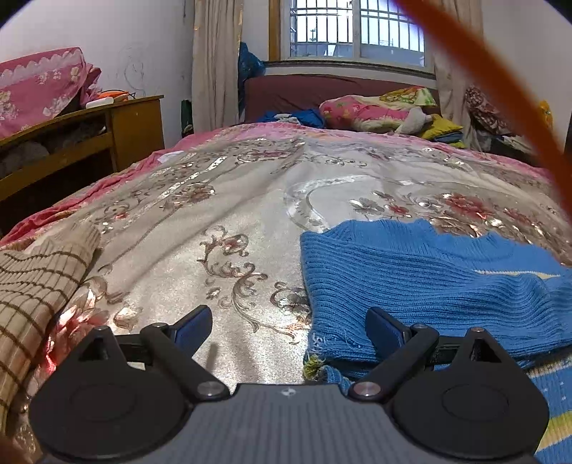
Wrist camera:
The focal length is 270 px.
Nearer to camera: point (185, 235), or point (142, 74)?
It looks like point (185, 235) is nearer.
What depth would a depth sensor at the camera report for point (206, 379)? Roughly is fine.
Roughly 6 cm from the viewpoint.
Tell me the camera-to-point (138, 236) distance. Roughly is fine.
It's 30 cm away.
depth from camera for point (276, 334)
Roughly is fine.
17 cm.
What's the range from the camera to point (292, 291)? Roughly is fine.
Somewhere near 20 cm.
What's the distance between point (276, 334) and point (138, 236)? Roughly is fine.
The distance is about 23 cm.
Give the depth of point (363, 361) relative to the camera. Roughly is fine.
Roughly 13 cm from the viewpoint.
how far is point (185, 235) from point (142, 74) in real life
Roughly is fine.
Best guess: 197 cm.
